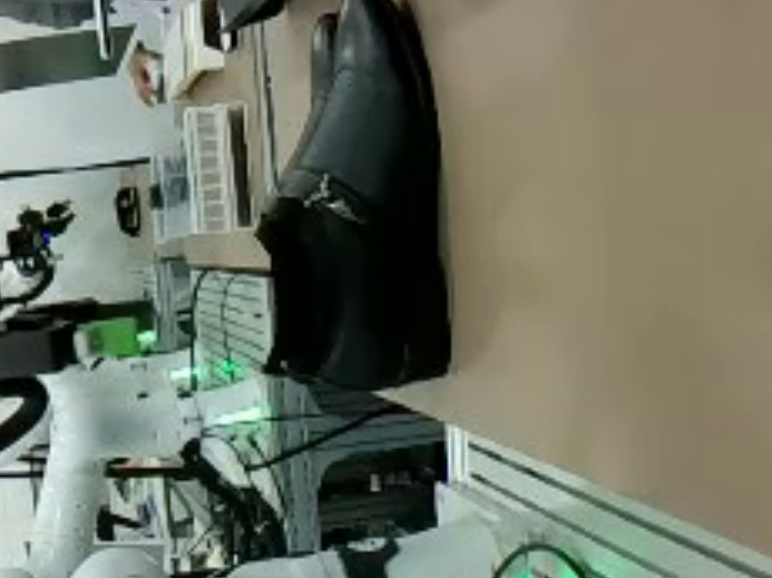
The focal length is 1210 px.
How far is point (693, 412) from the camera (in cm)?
49.2
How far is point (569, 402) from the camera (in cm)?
60.9
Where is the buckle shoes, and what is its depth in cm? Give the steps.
Pixel: (345, 198)
Edge pixels: (341, 5), (360, 389)
Size in the image = √((360 − 341)² + (389 − 5)²) = 384 px
Real size ≈ 26.2 cm
Depth = focal length × real size ÷ size in the image = 1210 × 26.2 ÷ 384 = 82.6 cm
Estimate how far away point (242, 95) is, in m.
2.19
